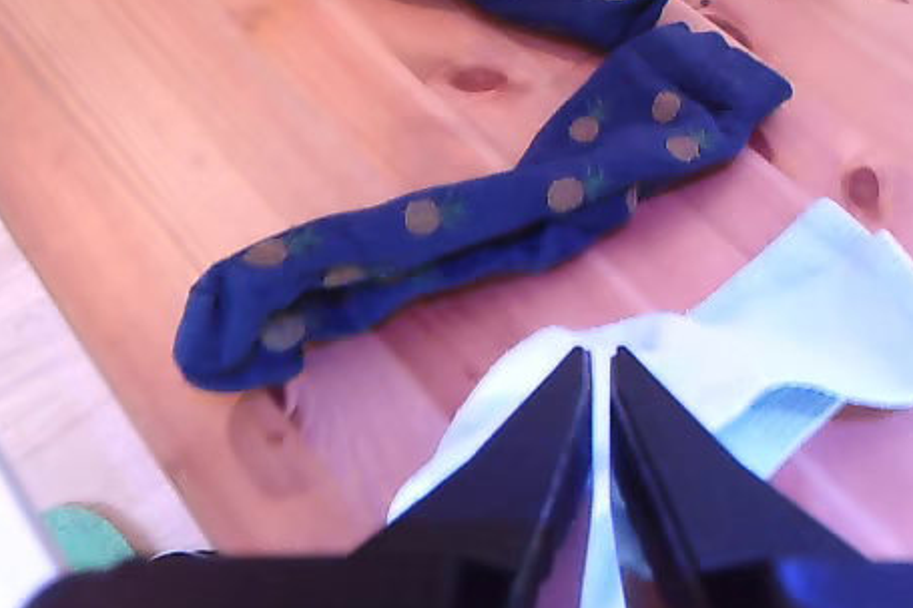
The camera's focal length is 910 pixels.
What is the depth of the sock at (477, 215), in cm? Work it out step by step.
Physical size ≈ 27.5 cm
Endpoints: (185, 373), (759, 64)
Apparent size = √((759 - 185)² + (373 - 64)²) = 652 px
Distance from the camera = focal length × physical size / apparent size = 910 × 27.5 / 652 = 38.4 cm
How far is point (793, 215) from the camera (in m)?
0.404
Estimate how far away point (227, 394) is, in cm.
34.4
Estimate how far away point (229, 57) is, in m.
0.441
